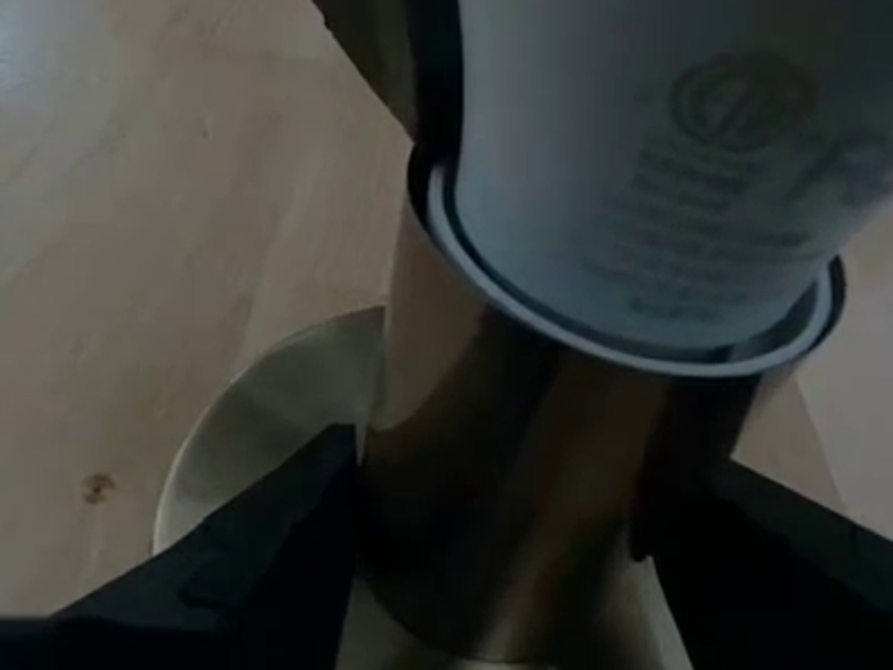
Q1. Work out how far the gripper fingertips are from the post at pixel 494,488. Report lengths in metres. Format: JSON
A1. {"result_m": 0.034}

